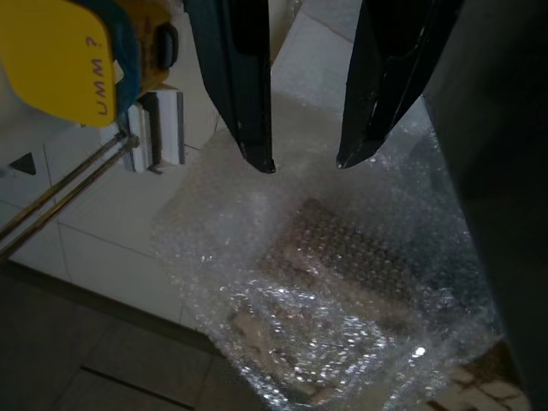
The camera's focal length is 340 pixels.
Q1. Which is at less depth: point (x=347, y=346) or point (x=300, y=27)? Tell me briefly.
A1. Looking at point (x=347, y=346) and point (x=300, y=27), the camera sits closer to point (x=347, y=346).

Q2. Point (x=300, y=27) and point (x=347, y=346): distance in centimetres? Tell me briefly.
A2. The straight-line distance between point (x=300, y=27) and point (x=347, y=346) is 39.8 centimetres.

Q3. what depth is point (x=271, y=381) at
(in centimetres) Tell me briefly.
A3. In this image, the depth of point (x=271, y=381) is roughly 38.7 centimetres.

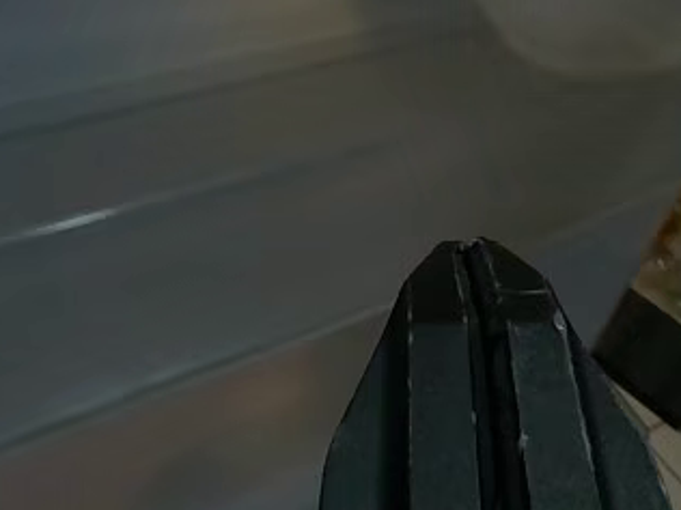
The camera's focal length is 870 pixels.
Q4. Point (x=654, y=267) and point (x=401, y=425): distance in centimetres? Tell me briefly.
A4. The straight-line distance between point (x=654, y=267) and point (x=401, y=425) is 103.5 centimetres.

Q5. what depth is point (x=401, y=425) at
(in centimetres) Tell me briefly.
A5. In this image, the depth of point (x=401, y=425) is roughly 7.8 centimetres.

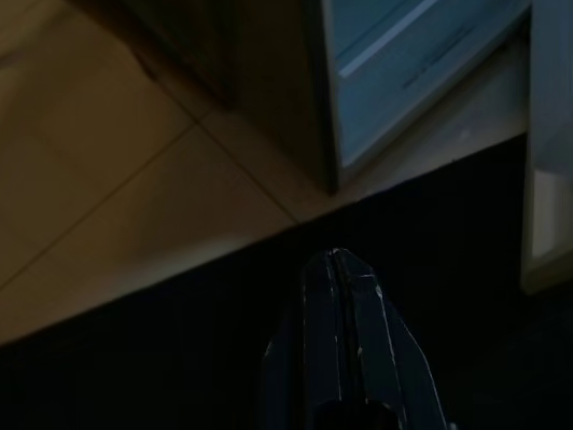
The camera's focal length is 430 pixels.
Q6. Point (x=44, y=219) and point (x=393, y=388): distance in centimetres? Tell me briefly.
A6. The straight-line distance between point (x=44, y=219) and point (x=393, y=388) is 89.6 centimetres.

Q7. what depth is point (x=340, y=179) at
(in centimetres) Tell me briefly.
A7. In this image, the depth of point (x=340, y=179) is roughly 67.9 centimetres.

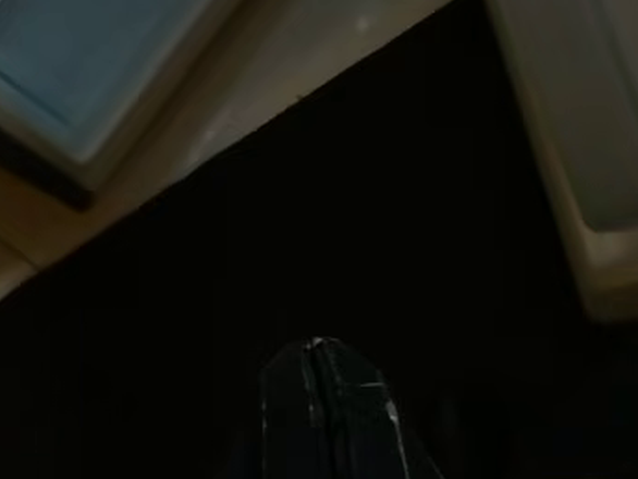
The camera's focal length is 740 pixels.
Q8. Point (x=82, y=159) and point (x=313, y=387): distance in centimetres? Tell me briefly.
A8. The straight-line distance between point (x=82, y=159) and point (x=313, y=387) is 51.6 centimetres.

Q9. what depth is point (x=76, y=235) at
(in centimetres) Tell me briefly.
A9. In this image, the depth of point (x=76, y=235) is roughly 64.0 centimetres.

